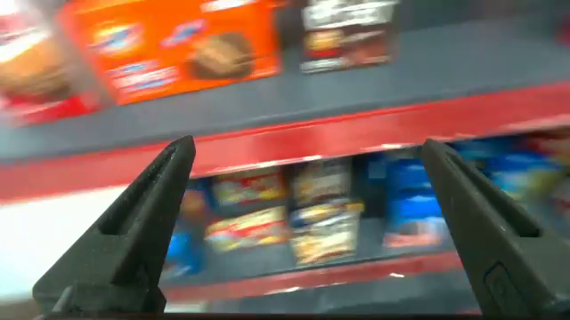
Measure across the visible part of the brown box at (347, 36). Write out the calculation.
Real size ≈ 8.5 cm
Endpoints: (305, 36), (389, 36)
Size in pixels = 389 - 305 = 84 px
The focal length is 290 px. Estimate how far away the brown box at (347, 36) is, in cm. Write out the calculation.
Distance = focal length · real size / size in pixels = 290 · 8.5 / 84 = 29.3 cm
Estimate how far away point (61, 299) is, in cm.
6.1
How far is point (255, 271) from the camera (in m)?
0.606
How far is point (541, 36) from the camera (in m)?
0.322
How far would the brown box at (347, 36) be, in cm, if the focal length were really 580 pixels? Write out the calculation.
Distance = focal length · real size / size in pixels = 580 · 8.5 / 84 = 58.7 cm
